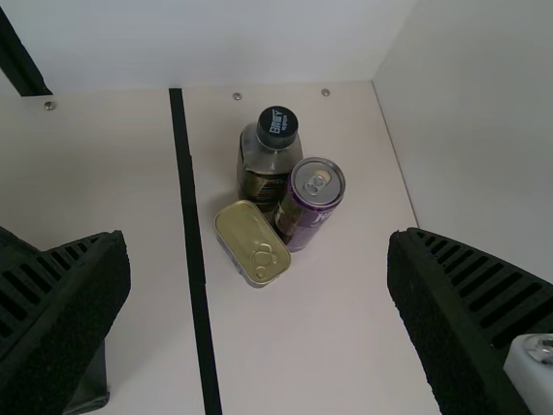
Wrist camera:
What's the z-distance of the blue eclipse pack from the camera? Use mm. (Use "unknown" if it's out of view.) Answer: unknown
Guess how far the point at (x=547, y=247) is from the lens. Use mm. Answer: 346
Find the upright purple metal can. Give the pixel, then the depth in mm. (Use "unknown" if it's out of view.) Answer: (x=309, y=211), 368 millimetres
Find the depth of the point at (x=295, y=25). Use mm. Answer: 500
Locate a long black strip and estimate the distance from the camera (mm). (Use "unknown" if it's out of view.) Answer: (x=193, y=256), 473 millimetres
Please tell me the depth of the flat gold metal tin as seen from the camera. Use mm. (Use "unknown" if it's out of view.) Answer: 443
